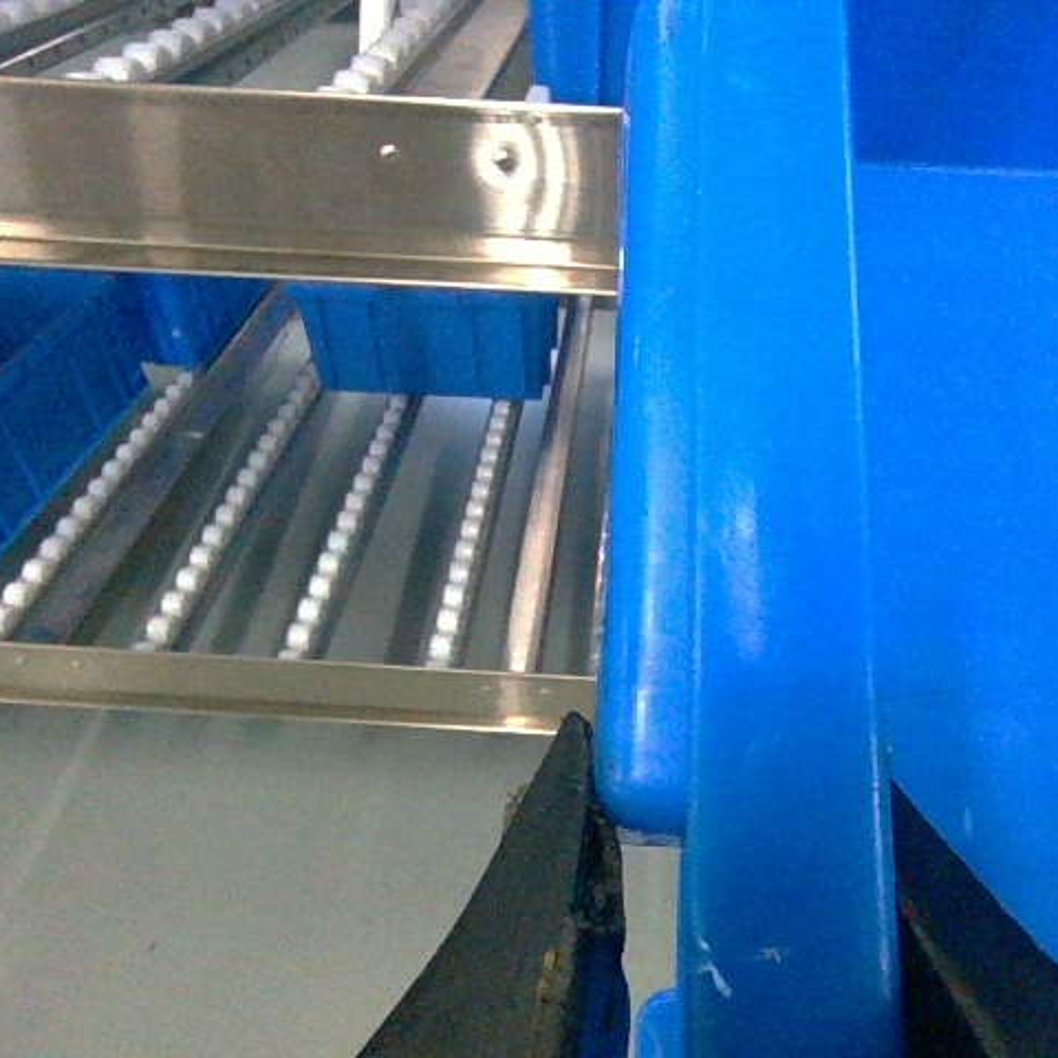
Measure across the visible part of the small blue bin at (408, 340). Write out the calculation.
Real size ≈ 29.5 cm
Edge pixels: (309, 336), (551, 347)
Size in pixels = √((551 - 309)² + (347 - 336)²) = 242 px
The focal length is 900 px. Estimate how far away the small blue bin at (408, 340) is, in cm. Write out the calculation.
Distance from the camera = focal length × real size / size in pixels = 900 × 29.5 / 242 = 109.7 cm
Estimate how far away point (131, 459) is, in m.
1.00
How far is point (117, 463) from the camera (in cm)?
100.7
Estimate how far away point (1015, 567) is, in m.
0.24
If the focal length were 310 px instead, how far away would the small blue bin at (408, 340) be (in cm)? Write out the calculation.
Distance from the camera = focal length × real size / size in pixels = 310 × 29.5 / 242 = 37.8 cm
